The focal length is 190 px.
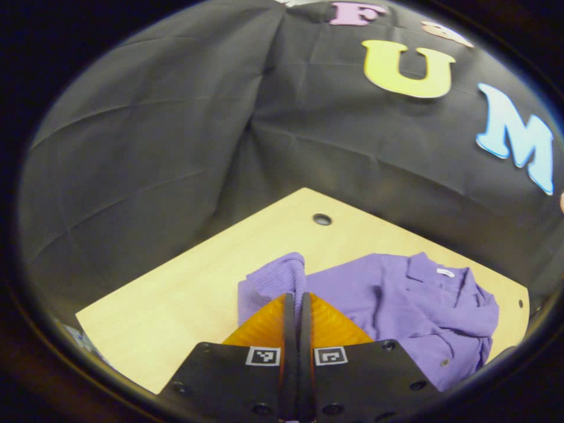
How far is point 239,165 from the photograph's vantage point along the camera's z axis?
3.403ft

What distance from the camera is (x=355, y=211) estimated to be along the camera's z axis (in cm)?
58.8

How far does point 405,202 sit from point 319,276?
1.422 feet

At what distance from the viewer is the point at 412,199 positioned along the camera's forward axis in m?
0.506

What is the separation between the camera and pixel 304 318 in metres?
0.097

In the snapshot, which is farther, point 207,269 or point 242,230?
point 242,230

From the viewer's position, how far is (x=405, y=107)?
1.374 feet

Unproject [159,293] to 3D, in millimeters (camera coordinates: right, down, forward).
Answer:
(-214, 155, 243)

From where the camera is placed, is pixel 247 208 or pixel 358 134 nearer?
pixel 358 134

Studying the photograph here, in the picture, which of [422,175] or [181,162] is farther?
[181,162]

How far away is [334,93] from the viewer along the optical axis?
1.823 ft

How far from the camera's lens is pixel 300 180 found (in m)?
0.812

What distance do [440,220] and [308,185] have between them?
551mm

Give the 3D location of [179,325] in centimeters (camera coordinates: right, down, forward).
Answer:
(-15.8, 18.9, 19.9)

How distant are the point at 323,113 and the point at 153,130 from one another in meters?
0.674

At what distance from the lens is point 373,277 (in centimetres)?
30.7

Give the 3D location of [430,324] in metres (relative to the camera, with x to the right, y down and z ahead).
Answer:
(0.246, 0.216, 0.183)

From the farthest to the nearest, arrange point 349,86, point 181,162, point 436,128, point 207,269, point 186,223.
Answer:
point 186,223, point 181,162, point 349,86, point 436,128, point 207,269

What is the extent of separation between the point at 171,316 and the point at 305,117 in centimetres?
82.2

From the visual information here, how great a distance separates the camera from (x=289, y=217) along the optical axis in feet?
1.687

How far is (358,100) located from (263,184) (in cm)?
66.2

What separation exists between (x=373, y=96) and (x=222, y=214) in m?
0.991

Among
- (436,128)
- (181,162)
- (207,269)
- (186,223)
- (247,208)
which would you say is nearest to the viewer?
(207,269)
